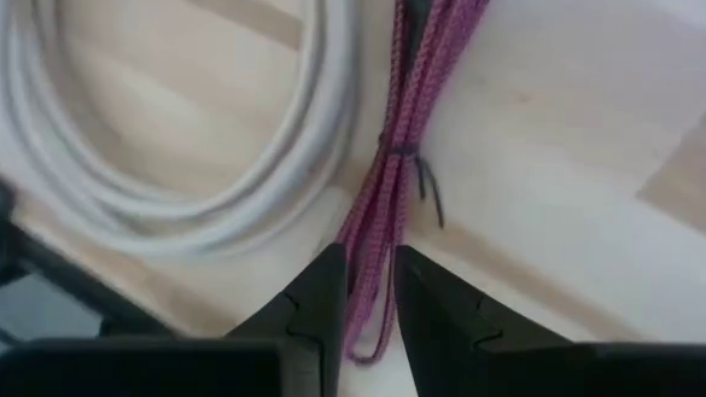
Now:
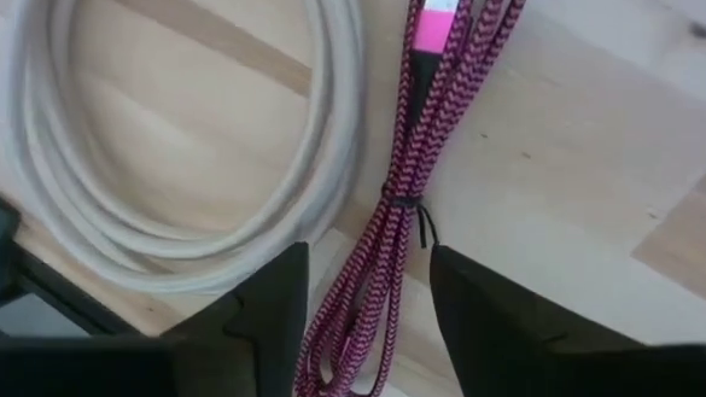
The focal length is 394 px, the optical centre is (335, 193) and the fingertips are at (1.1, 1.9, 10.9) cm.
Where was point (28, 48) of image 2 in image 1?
[13, 14]
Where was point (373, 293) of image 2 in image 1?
[373, 250]
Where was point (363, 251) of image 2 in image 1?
[363, 203]
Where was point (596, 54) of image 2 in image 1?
out of view
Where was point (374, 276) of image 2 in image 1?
[374, 229]
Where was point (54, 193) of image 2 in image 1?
[45, 157]
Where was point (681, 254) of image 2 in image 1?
[685, 193]
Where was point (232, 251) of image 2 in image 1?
[228, 211]
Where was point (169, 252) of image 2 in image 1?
[159, 213]
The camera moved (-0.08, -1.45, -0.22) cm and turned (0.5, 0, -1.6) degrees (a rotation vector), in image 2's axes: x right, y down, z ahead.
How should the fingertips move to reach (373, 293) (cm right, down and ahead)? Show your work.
Match in image 1: (373, 250)
Lens distortion: small
Corrected for the turn = (373, 250) rotated by (-0.5, 0, 1.6) degrees = (371, 255)
Disparity in y = 255 - 293 = -38 px
Pixels from centre = 255 - 193 = 62 px
Depth = (focal length × move down - pixels from centre × move ahead) / disparity = (394 × (-1.45) - 62 × (-0.22)) / (-38) = (-571.3 - (-13.64)) / (-38) = -557.66 / (-38) = 14.7 cm
Right of the camera = (x - centre x) × depth / focal length = (373 - 335) × 14.7 / 394 = 1.4 cm
Down from the camera = (y - centre y) × depth / focal length = (293 - 193) × 14.7 / 394 = 3.7 cm
From the fingertips = (right, down, depth) - fingertips = (1.4, 3.7, 14.7) - (1.1, 1.9, 10.9) = (0.3, 1.8, 3.8) cm
Would the fingertips close on that exact spot? no
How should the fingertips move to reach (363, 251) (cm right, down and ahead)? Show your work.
Match in image 1: (363, 203)
Lens distortion: small
Corrected for the turn = (363, 203) rotated by (-0.5, 0, 1.6) degrees = (363, 207)
Disparity in y = 207 - 251 = -44 px
Pixels from centre = 207 - 193 = 14 px
Depth = (focal length × move down - pixels from centre × move ahead) / disparity = (394 × (-1.45) - 14 × (-0.22)) / (-44) = (-571.3 - (-3.08)) / (-44) = -568.22 / (-44) = 12.9 cm
Right of the camera = (x - centre x) × depth / focal length = (363 - 335) × 12.9 / 394 = 0.9 cm
Down from the camera = (y - centre y) × depth / focal length = (251 - 193) × 12.9 / 394 = 1.9 cm
From the fingertips = (right, down, depth) - fingertips = (0.9, 1.9, 12.9) - (1.1, 1.9, 10.9) = (-0.2, 0.0, 2.0) cm
Would the fingertips close on that exact spot? no
